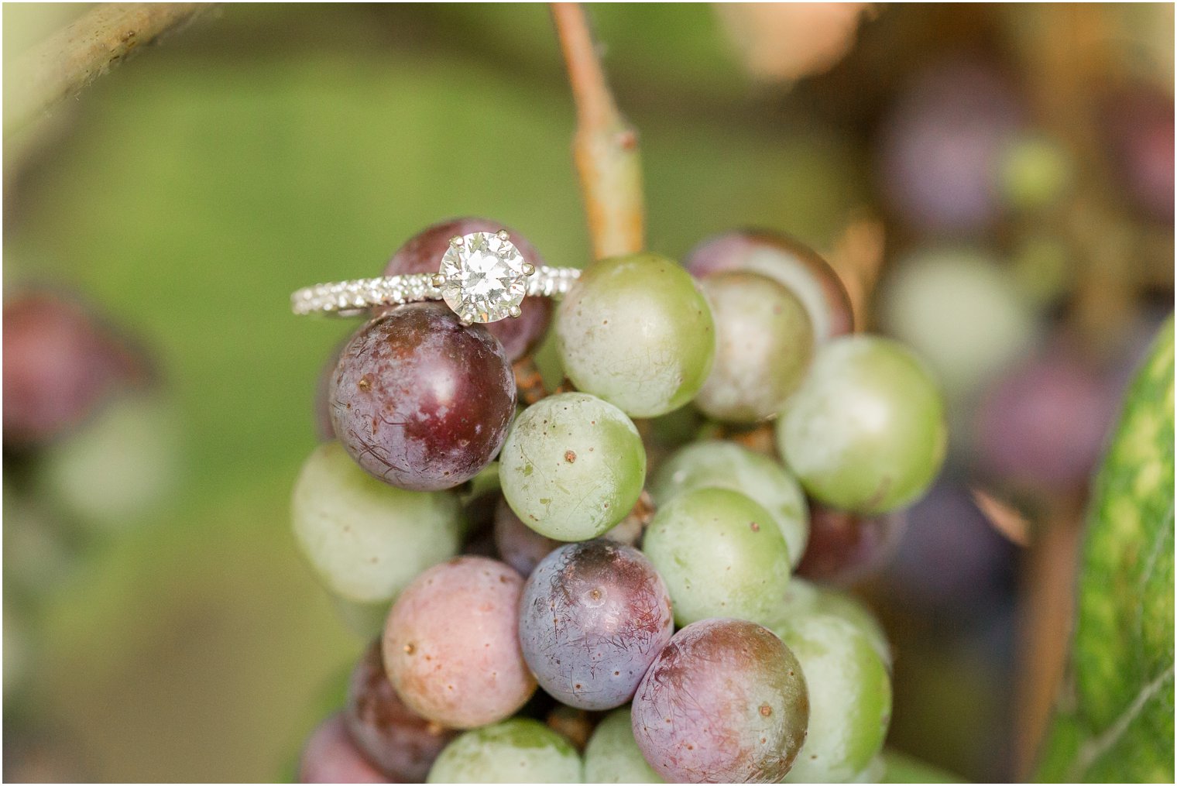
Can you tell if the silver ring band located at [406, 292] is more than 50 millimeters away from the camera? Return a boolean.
True
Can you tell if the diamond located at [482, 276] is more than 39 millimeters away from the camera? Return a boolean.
True
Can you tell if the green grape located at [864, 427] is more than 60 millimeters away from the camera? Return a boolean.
True
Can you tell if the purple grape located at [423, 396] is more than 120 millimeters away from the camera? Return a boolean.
False
